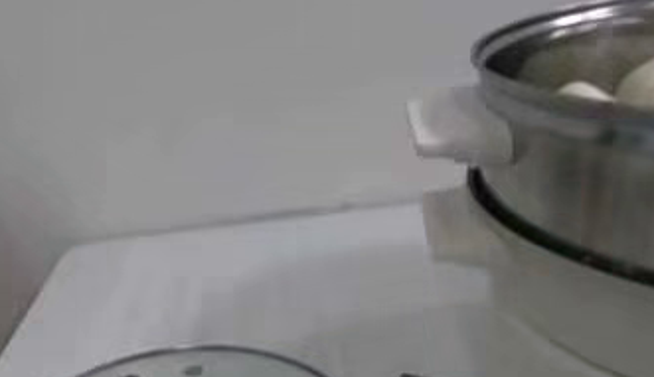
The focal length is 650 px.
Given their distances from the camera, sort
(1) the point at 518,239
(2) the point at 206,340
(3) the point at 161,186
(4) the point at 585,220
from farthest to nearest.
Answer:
(3) the point at 161,186 > (2) the point at 206,340 > (1) the point at 518,239 > (4) the point at 585,220

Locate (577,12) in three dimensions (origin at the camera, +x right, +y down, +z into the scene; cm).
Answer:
(16.3, -11.5, 46.4)

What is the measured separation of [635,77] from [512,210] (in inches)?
6.34

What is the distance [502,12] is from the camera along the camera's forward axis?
682mm

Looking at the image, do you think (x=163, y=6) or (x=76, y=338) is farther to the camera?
(x=163, y=6)

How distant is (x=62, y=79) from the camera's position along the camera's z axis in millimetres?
659

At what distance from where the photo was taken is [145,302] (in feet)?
1.92

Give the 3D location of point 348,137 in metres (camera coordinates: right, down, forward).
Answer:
(0.020, -0.054, 0.714)

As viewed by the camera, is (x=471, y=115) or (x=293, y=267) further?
(x=293, y=267)

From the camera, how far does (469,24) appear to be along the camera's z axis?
2.243ft

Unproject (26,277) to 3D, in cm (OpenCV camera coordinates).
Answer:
(-36.2, 10.6, 73.6)

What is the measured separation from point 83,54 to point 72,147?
0.10 meters

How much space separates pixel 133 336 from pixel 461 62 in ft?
1.40

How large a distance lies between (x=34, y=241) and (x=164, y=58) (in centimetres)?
26.8

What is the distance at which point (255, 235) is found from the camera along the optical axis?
2.290ft

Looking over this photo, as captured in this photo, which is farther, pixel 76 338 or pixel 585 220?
pixel 76 338

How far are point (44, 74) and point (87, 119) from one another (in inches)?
2.51

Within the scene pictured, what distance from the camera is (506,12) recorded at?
2.239ft

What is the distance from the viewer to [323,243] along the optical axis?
669 millimetres

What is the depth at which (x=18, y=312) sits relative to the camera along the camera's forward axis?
2.465 ft

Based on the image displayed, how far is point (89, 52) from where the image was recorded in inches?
25.68

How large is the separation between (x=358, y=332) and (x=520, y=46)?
0.24 metres

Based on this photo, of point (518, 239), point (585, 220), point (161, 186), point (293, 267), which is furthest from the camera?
point (161, 186)
